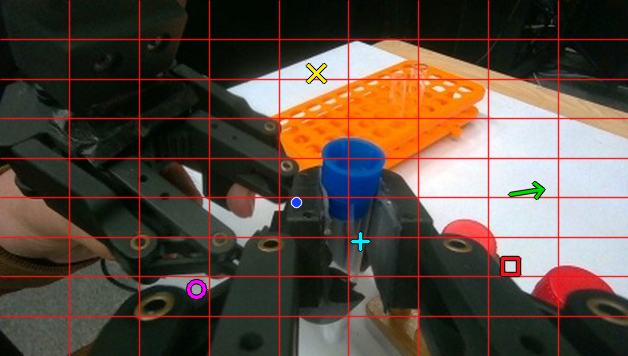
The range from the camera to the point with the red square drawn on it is 259 mm.
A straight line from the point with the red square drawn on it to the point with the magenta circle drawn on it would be 258 mm long.
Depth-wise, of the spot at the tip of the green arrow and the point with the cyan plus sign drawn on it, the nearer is the point with the cyan plus sign drawn on it.
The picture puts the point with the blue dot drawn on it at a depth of 82 mm.
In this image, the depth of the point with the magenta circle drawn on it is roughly 267 mm.
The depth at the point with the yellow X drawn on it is 549 mm.
